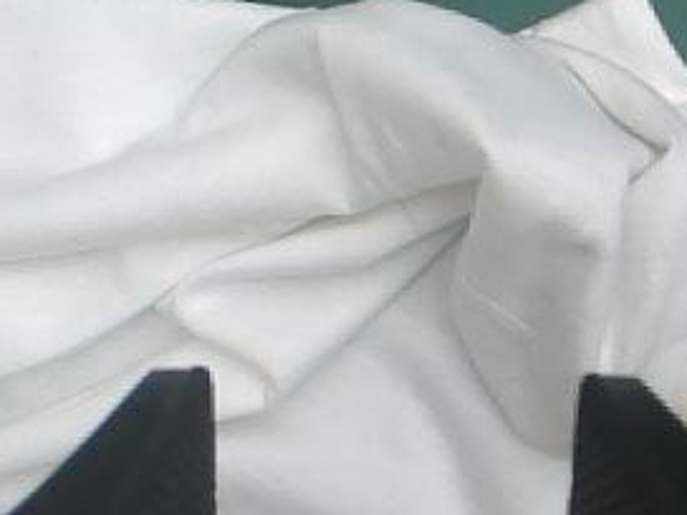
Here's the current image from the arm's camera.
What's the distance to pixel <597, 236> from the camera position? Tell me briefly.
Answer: The camera is 21.7cm from pixel <597, 236>.
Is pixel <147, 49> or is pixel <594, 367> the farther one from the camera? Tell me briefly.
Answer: I think pixel <147, 49>.
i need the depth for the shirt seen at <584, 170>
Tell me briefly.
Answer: Maybe 21.6cm.
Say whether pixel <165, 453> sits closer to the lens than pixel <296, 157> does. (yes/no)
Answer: Yes.
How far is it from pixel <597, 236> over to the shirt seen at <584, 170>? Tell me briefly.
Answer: Approximately 1.2cm.
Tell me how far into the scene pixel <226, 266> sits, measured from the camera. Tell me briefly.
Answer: Maybe 26.6cm.
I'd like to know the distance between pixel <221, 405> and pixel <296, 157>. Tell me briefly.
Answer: roughly 5.6cm
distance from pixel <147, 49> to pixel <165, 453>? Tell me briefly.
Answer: Around 19.4cm.
